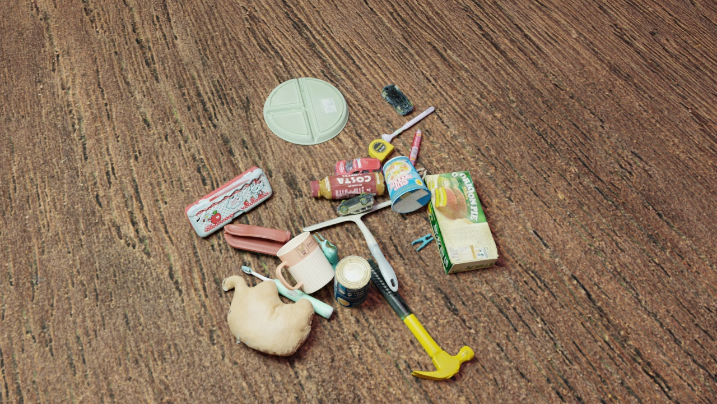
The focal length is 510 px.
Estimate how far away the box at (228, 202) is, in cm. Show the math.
Opposite edges: (191, 224), (267, 178)
Real size parallel to the image plane ≈ 20.4 cm
Apparent size = √((267 − 191)² + (224 − 178)²) = 89 px
Distance = focal length × real size / apparent size = 510 × 20.4 / 89 = 116.9 cm
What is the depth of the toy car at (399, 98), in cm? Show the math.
Opposite edges: (384, 86), (409, 113)
Real size parallel to the image plane ≈ 10.1 cm
Apparent size = √((409 − 384)² + (113 − 86)²) = 37 px
Distance = focal length × real size / apparent size = 510 × 10.1 / 37 = 139.2 cm
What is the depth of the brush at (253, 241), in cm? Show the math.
Opposite edges: (224, 229), (290, 239)
Real size parallel to the image plane ≈ 14.8 cm
Apparent size = √((290 − 224)² + (239 − 229)²) = 67 px
Distance = focal length × real size / apparent size = 510 × 14.8 / 67 = 112.7 cm
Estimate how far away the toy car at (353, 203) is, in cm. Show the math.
Opposite edges: (337, 211), (374, 198)
Real size parallel to the image plane ≈ 9.2 cm
Apparent size = √((374 − 337)² + (211 − 198)²) = 39 px
Distance = focal length × real size / apparent size = 510 × 9.2 / 39 = 120.3 cm
